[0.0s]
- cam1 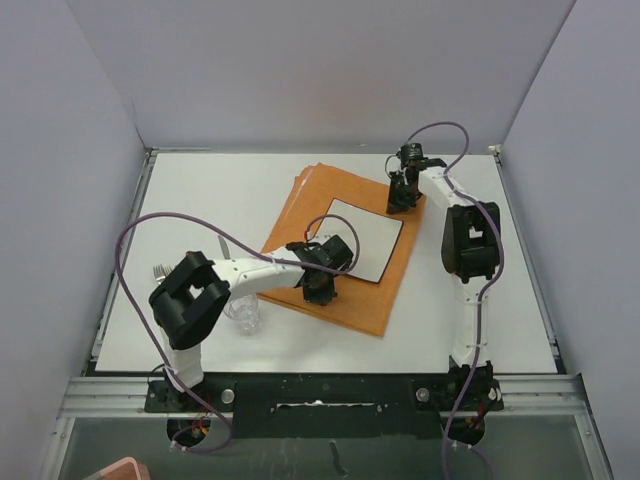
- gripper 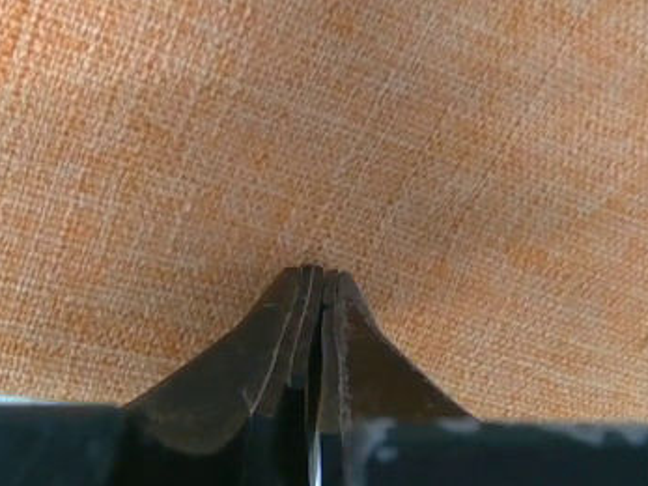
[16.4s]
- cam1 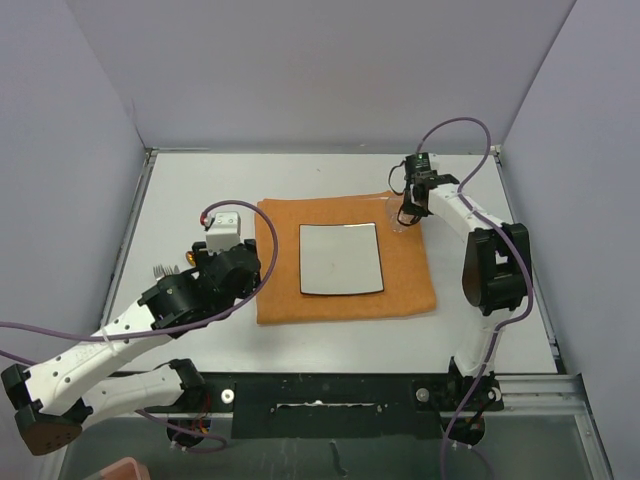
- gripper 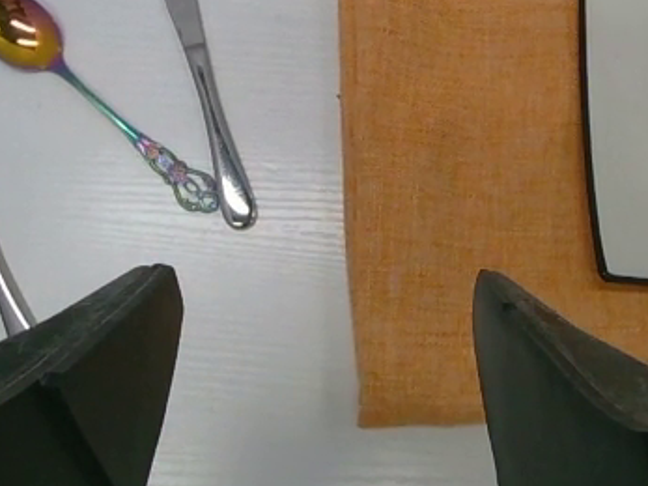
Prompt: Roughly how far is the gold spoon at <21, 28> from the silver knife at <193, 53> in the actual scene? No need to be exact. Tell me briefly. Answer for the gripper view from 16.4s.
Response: ~85 mm

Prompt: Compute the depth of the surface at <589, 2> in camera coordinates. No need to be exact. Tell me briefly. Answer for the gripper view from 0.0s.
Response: Looks like 123 mm.

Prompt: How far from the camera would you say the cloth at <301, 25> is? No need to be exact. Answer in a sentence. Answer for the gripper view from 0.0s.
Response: It's roughly 119 mm from the lens.

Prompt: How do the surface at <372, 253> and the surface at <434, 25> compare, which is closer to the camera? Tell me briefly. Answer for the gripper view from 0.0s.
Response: The surface at <434, 25>, I think.

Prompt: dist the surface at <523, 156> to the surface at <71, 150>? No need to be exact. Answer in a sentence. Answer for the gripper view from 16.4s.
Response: The distance is about 227 mm.

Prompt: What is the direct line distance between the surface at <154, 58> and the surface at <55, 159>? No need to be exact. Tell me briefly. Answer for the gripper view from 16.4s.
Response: Roughly 72 mm in a straight line.

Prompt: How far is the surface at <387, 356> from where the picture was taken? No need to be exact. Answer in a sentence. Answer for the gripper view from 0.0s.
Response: The surface at <387, 356> sits about 94 mm away.

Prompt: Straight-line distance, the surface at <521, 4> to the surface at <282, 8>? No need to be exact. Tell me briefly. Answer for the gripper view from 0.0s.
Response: About 42 mm apart.

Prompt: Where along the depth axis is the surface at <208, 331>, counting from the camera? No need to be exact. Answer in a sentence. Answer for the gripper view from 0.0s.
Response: The surface at <208, 331> sits about 154 mm away.

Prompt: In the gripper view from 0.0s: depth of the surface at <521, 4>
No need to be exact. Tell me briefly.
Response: Looks like 122 mm.

